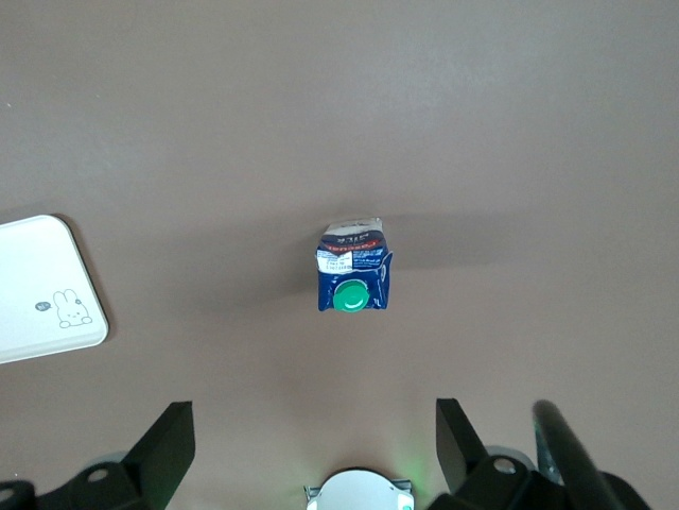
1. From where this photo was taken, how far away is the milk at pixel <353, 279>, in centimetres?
39.4
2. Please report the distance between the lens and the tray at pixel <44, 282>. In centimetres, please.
64.9
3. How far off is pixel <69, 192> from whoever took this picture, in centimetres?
61.0
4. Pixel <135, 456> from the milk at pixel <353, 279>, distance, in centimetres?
29.0
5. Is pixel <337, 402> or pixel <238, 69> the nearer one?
pixel <238, 69>
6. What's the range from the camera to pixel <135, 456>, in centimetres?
11.4
